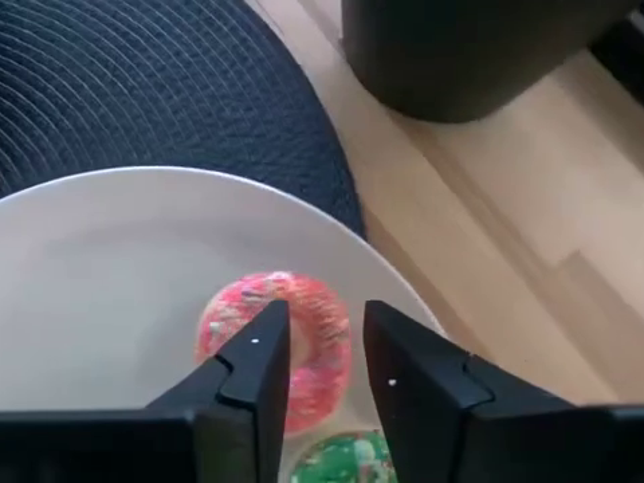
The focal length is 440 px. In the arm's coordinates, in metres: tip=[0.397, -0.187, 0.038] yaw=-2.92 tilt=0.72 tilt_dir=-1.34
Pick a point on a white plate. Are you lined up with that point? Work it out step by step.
White plate: at (57, 269)
Spot straight below the gripper: (327, 330)
Error right in the image ≈ -0.089 m
Error up in the image ≈ 0.021 m
Image right, in the arm's axes = (cos(yaw), sin(yaw)) = (cos(-2.92), sin(-2.92)) = (-0.976, -0.220)
Image up, in the arm's axes = (-sin(yaw), cos(yaw)) = (0.220, -0.976)
Move = error right × image right + error up × image up = -0.089 × (-0.976, -0.220) + 0.021 × (0.220, -0.976) = (0.091, -0.001) m
Goal = tip + move = (0.397, -0.187) + (0.091, -0.001) = (0.488, -0.188) m
Length of the move = √(0.091² + (-0.001)²) = 0.091 m
Lined up (within 0.02 m)? 0.091 ≥ 0.02, so no
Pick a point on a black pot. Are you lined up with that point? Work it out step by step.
Black pot: at (472, 54)
Spot straight below the gripper: (327, 330)
Error right in the image ≈ 0.044 m
Error up in the image ≈ 0.079 m
Image right, in the arm's axes = (cos(yaw), sin(yaw)) = (cos(-2.92), sin(-2.92)) = (-0.976, -0.220)
Image up, in the arm's axes = (-sin(yaw), cos(yaw)) = (0.220, -0.976)
Move = error right × image right + error up × image up = 0.044 × (-0.976, -0.220) + 0.079 × (0.220, -0.976) = (-0.026, -0.087) m
Goal = tip + move = (0.397, -0.187) + (-0.026, -0.087) = (0.371, -0.274) m
Length of the move = √((-0.026)² + (-0.087)²) = 0.091 m
Lined up (within 0.02 m)? 0.091 ≥ 0.02, so no
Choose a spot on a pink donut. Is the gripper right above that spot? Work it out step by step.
Pink donut: at (303, 329)
Spot straight below the gripper: (327, 330)
Error right in the image ≈ -0.007 m
Error up in the image ≈ 0.001 m
Image right, in the arm's axes = (cos(yaw), sin(yaw)) = (cos(-2.92), sin(-2.92)) = (-0.976, -0.220)
Image up, in the arm's axes = (-sin(yaw), cos(yaw)) = (0.220, -0.976)
Move = error right × image right + error up × image up = -0.007 × (-0.976, -0.220) + 0.001 × (0.220, -0.976) = (0.007, 0.001) m
Goal = tip + move = (0.397, -0.187) + (0.007, 0.001) = (0.404, -0.186) m
Length of the move = √(0.007² + 0.001²) = 0.007 m
Lined up (within 0.02 m)? 0.007 < 0.02, so yes
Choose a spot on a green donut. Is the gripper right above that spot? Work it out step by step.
Green donut: at (338, 460)
Spot straight below the gripper: (327, 330)
Error right in the image ≈ 0.003 m
Error up in the image ≈ -0.036 m
Image right, in the arm's axes = (cos(yaw), sin(yaw)) = (cos(-2.92), sin(-2.92)) = (-0.976, -0.220)
Image up, in the arm's axes = (-sin(yaw), cos(yaw)) = (0.220, -0.976)
Move = error right × image right + error up × image up = 0.003 × (-0.976, -0.220) + (-0.036) × (0.220, -0.976) = (-0.011, 0.034) m
Goal = tip + move = (0.397, -0.187) + (-0.011, 0.034) = (0.386, -0.153) m
Length of the move = √((-0.011)² + 0.034²) = 0.036 m
Lined up (within 0.02 m)? 0.036 ≥ 0.02, so no
